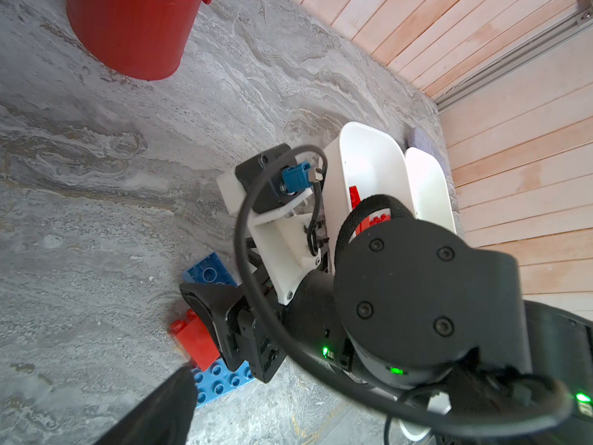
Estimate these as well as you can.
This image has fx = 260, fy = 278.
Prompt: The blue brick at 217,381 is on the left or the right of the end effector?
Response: left

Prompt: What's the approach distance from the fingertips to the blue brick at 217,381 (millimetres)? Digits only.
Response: 97

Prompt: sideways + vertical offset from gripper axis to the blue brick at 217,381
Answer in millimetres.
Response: left: 95, down: 138

